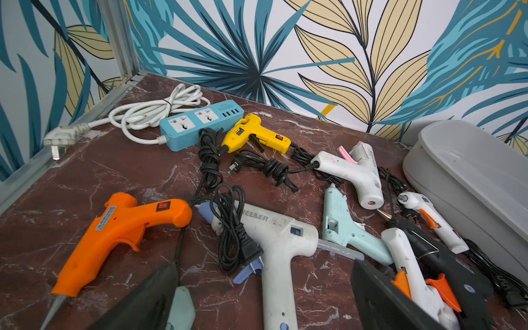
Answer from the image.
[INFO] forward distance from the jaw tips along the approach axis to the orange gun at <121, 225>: 0.09 m
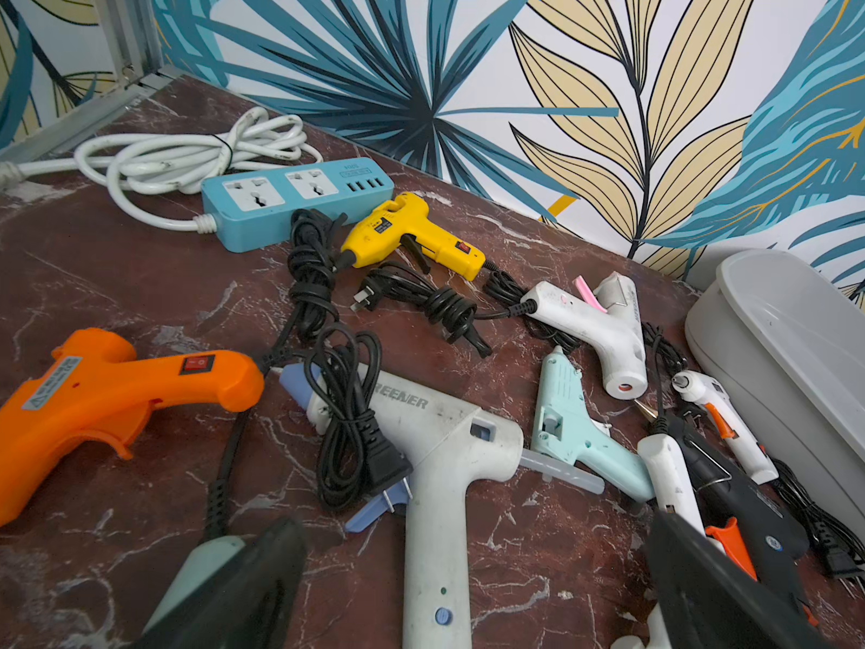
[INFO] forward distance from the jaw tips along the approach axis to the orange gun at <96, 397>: 0.08 m
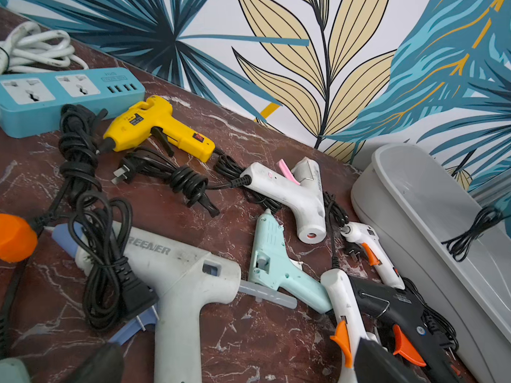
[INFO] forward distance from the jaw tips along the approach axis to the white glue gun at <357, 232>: 0.26 m
